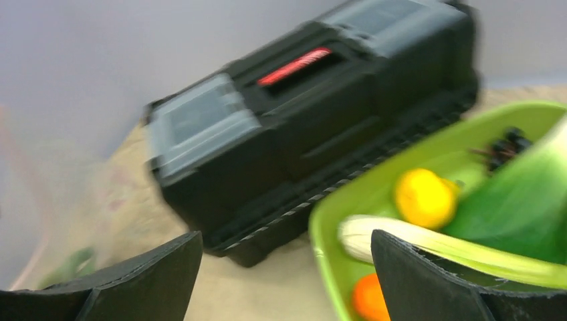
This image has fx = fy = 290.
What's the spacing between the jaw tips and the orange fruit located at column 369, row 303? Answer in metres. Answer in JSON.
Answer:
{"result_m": 0.207}
